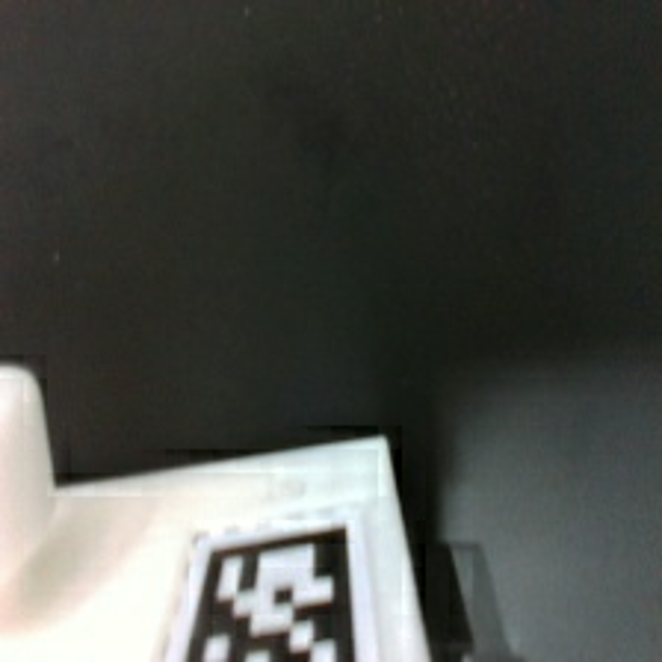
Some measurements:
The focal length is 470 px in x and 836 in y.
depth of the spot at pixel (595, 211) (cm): 8.3
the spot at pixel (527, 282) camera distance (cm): 8.5
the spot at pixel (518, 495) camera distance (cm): 9.2
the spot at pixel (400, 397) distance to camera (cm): 8.8
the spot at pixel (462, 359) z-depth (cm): 8.7
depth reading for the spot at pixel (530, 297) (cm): 8.6
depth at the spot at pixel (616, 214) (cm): 8.4
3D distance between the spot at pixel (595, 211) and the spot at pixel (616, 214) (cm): 0.4
